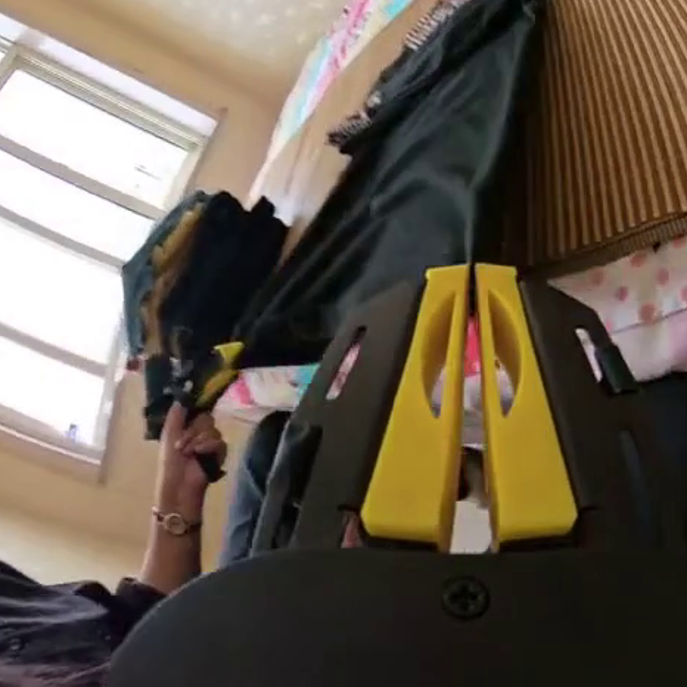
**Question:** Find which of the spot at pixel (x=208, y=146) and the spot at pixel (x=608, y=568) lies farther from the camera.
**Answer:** The spot at pixel (x=208, y=146)

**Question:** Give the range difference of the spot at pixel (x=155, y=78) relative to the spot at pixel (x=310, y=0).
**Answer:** Approximately 1.6 ft

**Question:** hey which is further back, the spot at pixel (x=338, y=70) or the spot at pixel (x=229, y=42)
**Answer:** The spot at pixel (x=229, y=42)

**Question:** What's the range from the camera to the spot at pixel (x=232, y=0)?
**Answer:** Approximately 5.8 ft

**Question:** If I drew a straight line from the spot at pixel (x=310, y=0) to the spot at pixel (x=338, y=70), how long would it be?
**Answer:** Approximately 3.1 ft

